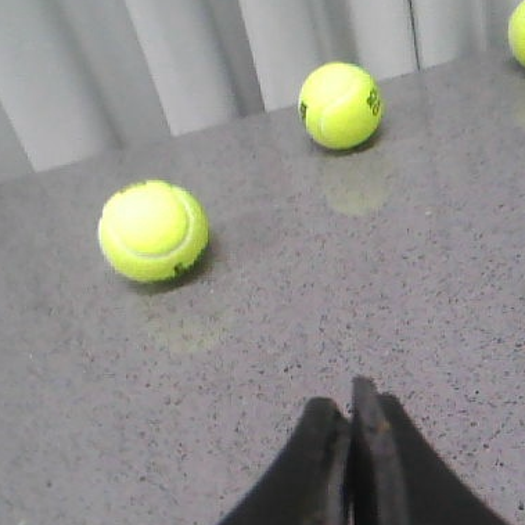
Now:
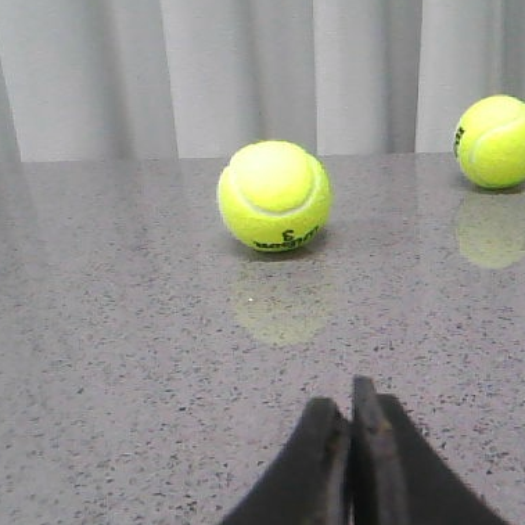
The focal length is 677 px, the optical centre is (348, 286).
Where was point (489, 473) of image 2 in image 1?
hidden
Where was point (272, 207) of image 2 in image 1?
[157, 251]
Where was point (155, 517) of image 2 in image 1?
out of view
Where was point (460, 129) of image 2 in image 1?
[303, 104]
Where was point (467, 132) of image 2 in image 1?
[310, 107]
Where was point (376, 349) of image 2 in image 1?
[286, 372]
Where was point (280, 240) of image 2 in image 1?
[173, 273]
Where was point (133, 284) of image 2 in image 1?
[52, 354]
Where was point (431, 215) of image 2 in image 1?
[298, 196]
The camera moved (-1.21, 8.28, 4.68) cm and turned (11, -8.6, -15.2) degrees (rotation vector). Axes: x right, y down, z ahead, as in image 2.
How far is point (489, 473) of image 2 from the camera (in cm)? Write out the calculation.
Same point in image 1: hidden, so can't triangulate
Depth ~ 22.9 cm
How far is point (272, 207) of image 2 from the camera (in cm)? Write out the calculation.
Same point in image 1: (157, 251)
Lens distortion: small
With the camera's turn undone = (157, 251) rotated by (-11, 8.6, 15.2) degrees = (260, 345)
Disparity in y = 345 - 207 = 138 px
Pixels from centre = 345 - 286 = 59 px
Depth = (focal length * move down - pixels from centre * move ahead) / disparity = (677 * 8.28 - 59 * 4.68) / 138 = (5605.56 - 276.12) / 138 = 5329.44 / 138 = 38.6 cm
